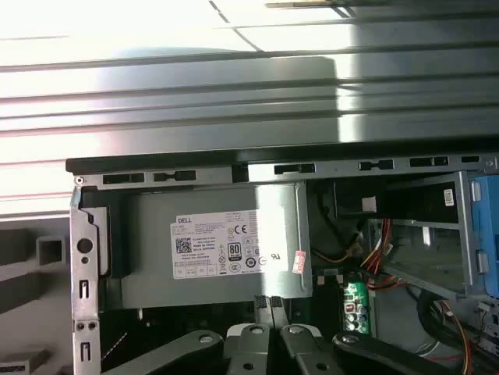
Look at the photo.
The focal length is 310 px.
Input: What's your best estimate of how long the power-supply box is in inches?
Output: approximately 4.7in
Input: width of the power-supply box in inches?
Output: approximately 3.0in
